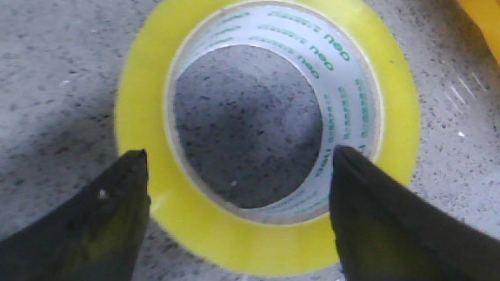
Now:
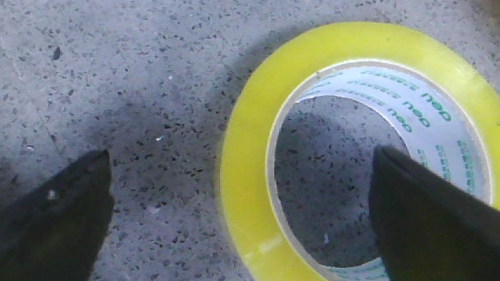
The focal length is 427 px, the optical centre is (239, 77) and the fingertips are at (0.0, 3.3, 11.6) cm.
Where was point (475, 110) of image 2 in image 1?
[370, 48]
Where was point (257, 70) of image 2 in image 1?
[160, 5]
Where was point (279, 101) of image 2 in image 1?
[181, 36]
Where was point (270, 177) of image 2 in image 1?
[169, 111]
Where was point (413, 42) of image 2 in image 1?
out of view
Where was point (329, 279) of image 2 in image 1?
[237, 215]
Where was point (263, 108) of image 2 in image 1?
[166, 43]
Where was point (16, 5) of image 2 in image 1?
out of view
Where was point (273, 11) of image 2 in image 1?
out of view
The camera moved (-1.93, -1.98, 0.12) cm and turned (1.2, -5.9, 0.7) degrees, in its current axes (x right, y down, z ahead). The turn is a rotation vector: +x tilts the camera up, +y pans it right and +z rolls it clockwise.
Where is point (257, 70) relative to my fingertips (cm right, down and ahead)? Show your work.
Same point in image 1: (160, 5)
Lens distortion: small
Corrected for the turn = (160, 5) rotated by (-1.2, 5.9, -0.7) degrees = (204, 16)
Parallax in y = 16 - 70 = -54 px
Pixels from centre = 16 - 77 = -61 px
Depth = (focal length * move down - pixels from centre * move ahead) / parallax = (427 * (-1.98) - (-61) * 0.12) / (-54) = (-845.46 - (-7.32)) / (-54) = -838.14 / (-54) = 15.5 cm
Right of the camera = (x - centre x) * depth / focal length = (257 - 239) * 15.5 / 427 = 0.7 cm
Down from the camera = (y - centre y) * depth / focal length = (70 - 77) * 15.5 / 427 = -0.3 cm
Offset = (right, down, depth) - fingertips = (0.7, -0.3, 15.5) - (0.0, 3.3, 11.6) = (0.7, -3.6, 3.9) cm
Between the fingers? no
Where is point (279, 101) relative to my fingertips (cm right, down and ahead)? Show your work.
Same point in image 1: (181, 36)
Lens distortion: small
Corrected for the turn = (181, 36) rotated by (-1.2, 5.9, -0.7) degrees = (225, 46)
Parallax in y = 46 - 101 = -55 px
Pixels from centre = 46 - 77 = -31 px
Depth = (focal length * move down - pixels from centre * move ahead) / parallax = (427 * (-1.98) - (-31) * 0.12) / (-55) = (-845.46 - (-3.72)) / (-55) = -841.74 / (-55) = 15.3 cm
Right of the camera = (x - centre x) * depth / focal length = (279 - 239) * 15.3 / 427 = 1.4 cm
Down from the camera = (y - centre y) * depth / focal length = (101 - 77) * 15.3 / 427 = 0.9 cm
Offset = (right, down, depth) - fingertips = (1.4, 0.9, 15.3) - (0.0, 3.3, 11.6) = (1.4, -2.4, 3.7) cm
Between the fingers? no
